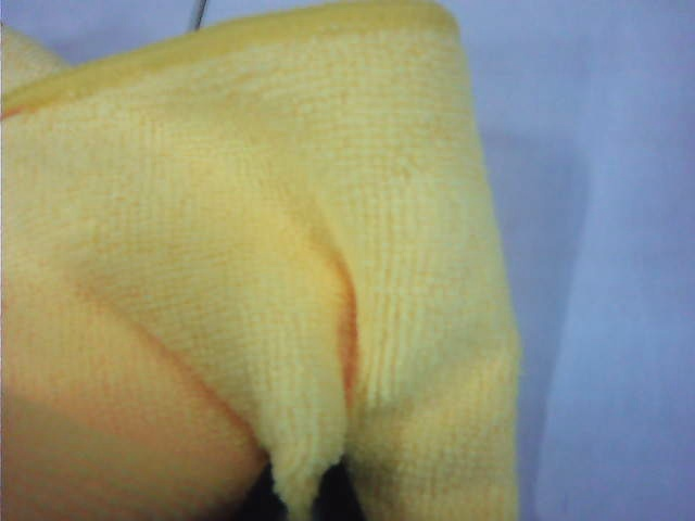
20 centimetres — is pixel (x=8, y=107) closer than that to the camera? yes
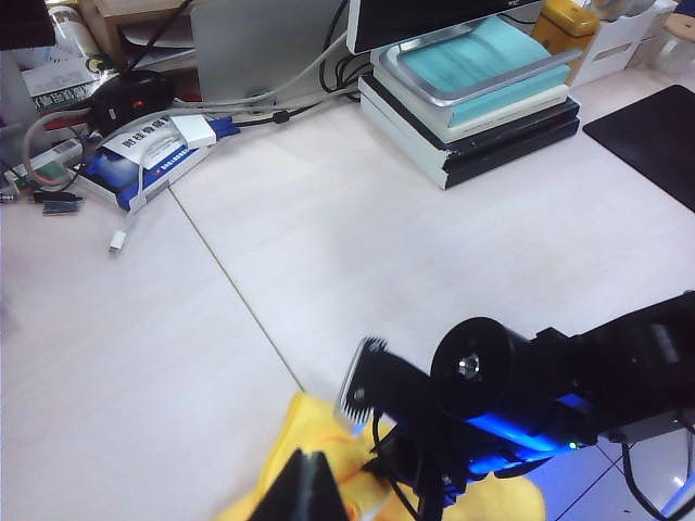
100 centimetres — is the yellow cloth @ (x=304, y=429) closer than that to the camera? yes
